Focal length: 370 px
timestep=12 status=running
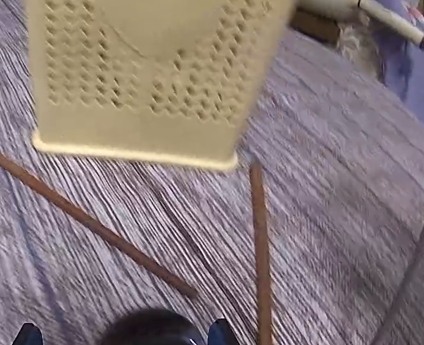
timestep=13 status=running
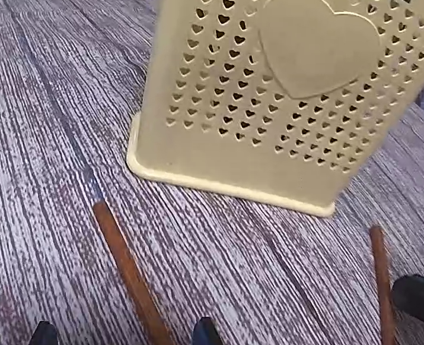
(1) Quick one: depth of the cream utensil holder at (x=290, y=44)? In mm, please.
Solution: 144 mm
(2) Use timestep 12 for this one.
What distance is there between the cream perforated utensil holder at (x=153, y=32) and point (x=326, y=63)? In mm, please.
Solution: 390 mm
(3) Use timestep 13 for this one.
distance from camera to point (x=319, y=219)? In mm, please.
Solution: 219 mm
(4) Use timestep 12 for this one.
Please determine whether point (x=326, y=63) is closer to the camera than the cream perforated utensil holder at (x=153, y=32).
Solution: no
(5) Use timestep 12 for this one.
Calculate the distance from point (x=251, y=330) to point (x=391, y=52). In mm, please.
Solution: 799 mm
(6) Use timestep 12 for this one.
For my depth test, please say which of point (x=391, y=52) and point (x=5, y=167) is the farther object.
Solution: point (x=391, y=52)
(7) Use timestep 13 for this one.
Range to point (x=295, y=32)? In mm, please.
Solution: 141 mm
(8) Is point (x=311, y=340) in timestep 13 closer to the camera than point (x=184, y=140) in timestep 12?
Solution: yes
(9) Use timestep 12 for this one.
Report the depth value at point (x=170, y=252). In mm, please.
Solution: 175 mm
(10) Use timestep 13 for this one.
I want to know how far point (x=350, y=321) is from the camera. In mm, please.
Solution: 170 mm
